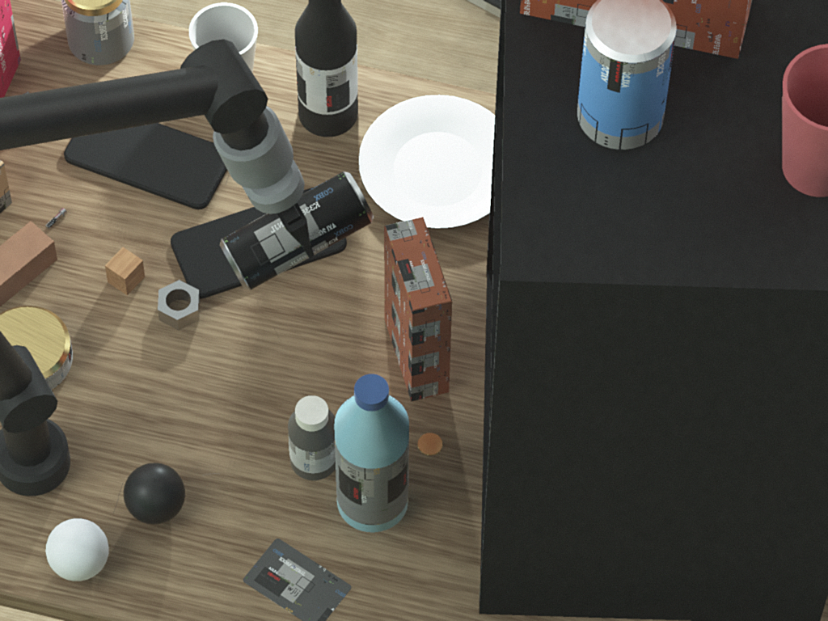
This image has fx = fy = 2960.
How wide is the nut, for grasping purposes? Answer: 0.04 m
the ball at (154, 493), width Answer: 0.06 m
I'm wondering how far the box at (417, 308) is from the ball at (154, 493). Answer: 0.29 m
